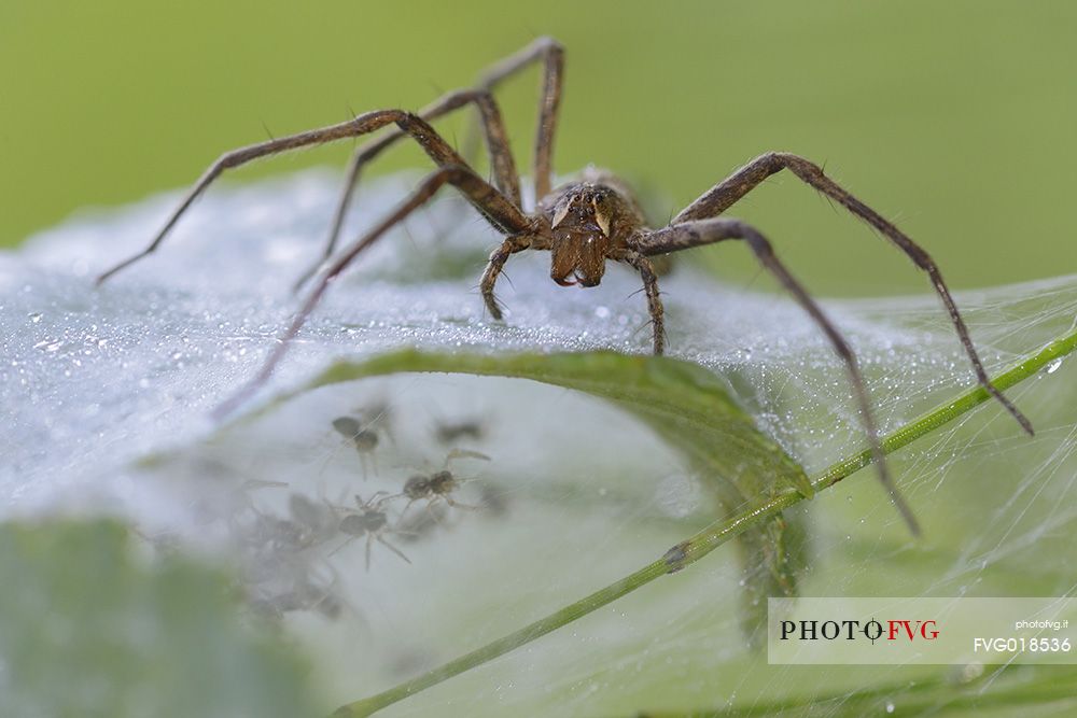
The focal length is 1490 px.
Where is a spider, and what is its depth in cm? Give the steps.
Location: (569, 219)
Opposite edges: (226, 154), (956, 309)
Apparent span = sqrt((956 - 226)**2 + (309 - 154)**2) = 746 px
Real span ~ 3.2 cm
Depth = focal length * real span / apparent span = 1490 * 3.2 / 746 = 6.4 cm
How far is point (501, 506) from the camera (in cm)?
5.1
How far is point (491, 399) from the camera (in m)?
0.054
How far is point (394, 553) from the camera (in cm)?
4.8
